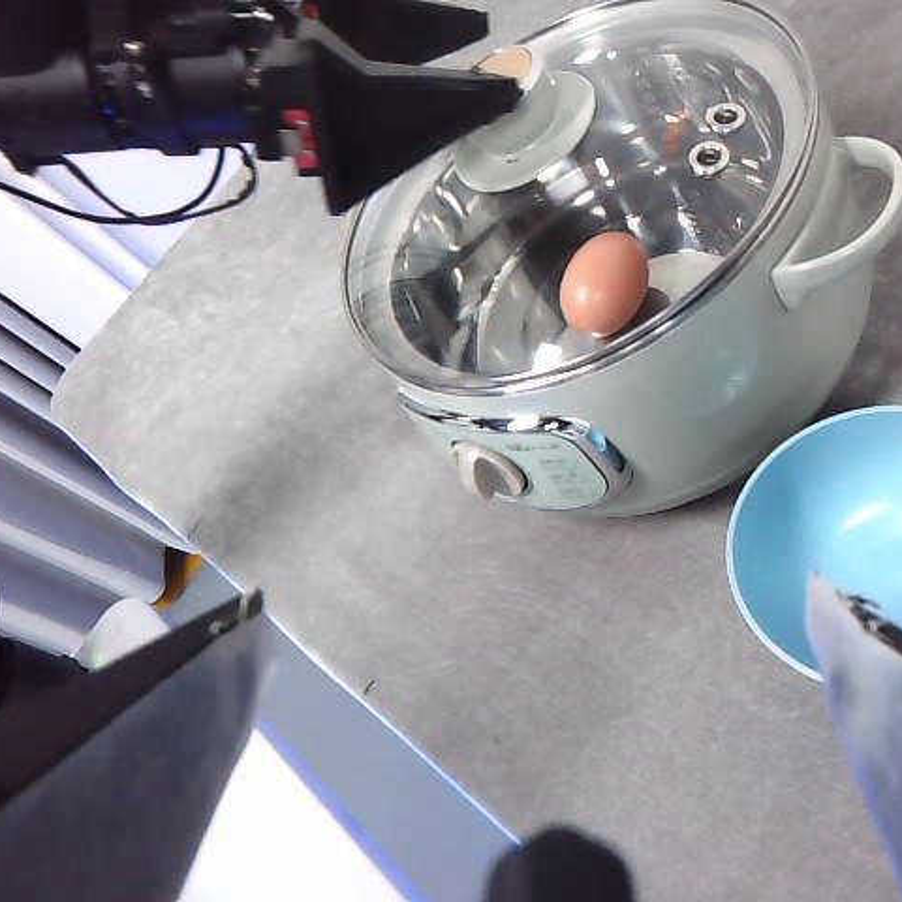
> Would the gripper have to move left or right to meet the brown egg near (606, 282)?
Right
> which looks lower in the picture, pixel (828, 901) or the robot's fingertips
Pixel (828, 901)
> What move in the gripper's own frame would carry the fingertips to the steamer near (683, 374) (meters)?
0.055 metres to the right / 0.023 metres down / 0.210 metres forward
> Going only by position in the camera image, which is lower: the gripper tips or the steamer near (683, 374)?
The gripper tips
